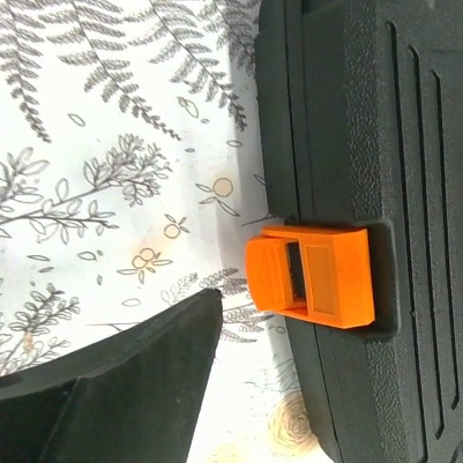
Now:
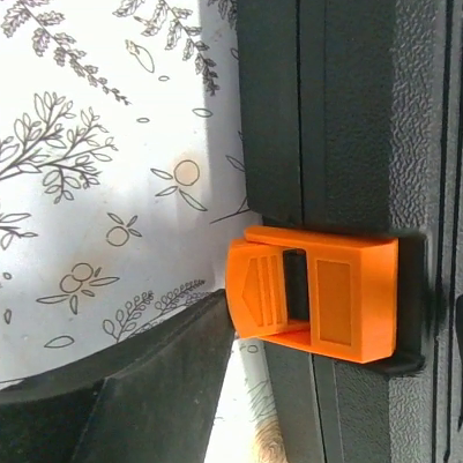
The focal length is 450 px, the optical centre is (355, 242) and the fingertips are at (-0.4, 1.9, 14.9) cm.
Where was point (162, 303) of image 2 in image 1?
[204, 283]
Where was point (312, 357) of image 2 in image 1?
[314, 327]
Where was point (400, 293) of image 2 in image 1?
[373, 273]
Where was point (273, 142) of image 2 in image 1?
[278, 161]
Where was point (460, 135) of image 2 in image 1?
[421, 147]
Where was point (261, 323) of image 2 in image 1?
[273, 300]
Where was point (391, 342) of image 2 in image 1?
[369, 313]
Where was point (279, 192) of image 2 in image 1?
[284, 197]
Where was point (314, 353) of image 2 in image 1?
[313, 323]
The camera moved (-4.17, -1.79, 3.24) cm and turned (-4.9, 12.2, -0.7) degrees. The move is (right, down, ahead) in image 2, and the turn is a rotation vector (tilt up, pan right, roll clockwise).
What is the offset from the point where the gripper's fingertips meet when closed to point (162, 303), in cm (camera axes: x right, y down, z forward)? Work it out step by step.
Same point in image 1: (204, 283)
Lens distortion: small
Corrected for the turn = (204, 283) rotated by (4.9, -12.2, 0.7) degrees = (88, 244)
Shift in x = 88 - 162 = -74 px
Pixels from centre = 88 - 355 = -267 px
Depth = (focal length * move right - pixels from centre * move ahead) / shift = (450 * (-4.17) - (-267) * 3.24) / (-74) = (-1876.5 - (-865.08)) / (-74) = -1011.42 / (-74) = 13.7 cm
Right of the camera = (x - centre x) * depth / focal length = (162 - 355) * 13.7 / 450 = -5.9 cm
Down from the camera = (y - centre y) * depth / focal length = (303 - 242) * 13.7 / 450 = 1.9 cm
From the fingertips = (right, down, depth) - fingertips = (-5.9, 1.9, 13.7) - (-0.4, 1.9, 14.9) = (-5.5, 0.0, -1.2) cm
Between the fingers? no
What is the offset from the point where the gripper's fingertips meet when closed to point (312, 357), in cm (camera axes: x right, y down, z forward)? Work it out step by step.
Same point in image 1: (314, 327)
Lens distortion: small
Corrected for the turn = (314, 327) rotated by (4.9, -12.2, 0.7) degrees = (214, 289)
Shift in x = 214 - 312 = -98 px
Pixels from centre = 214 - 355 = -141 px
Depth = (focal length * move right - pixels from centre * move ahead) / shift = (450 * (-4.17) - (-141) * 3.24) / (-98) = (-1876.5 - (-456.84)) / (-98) = -1419.66 / (-98) = 14.5 cm
Right of the camera = (x - centre x) * depth / focal length = (312 - 355) * 14.5 / 450 = -1.4 cm
Down from the camera = (y - centre y) * depth / focal length = (357 - 242) * 14.5 / 450 = 3.7 cm
From the fingertips = (right, down, depth) - fingertips = (-1.4, 3.7, 14.5) - (-0.4, 1.9, 14.9) = (-1.0, 1.8, -0.4) cm
Between the fingers? yes
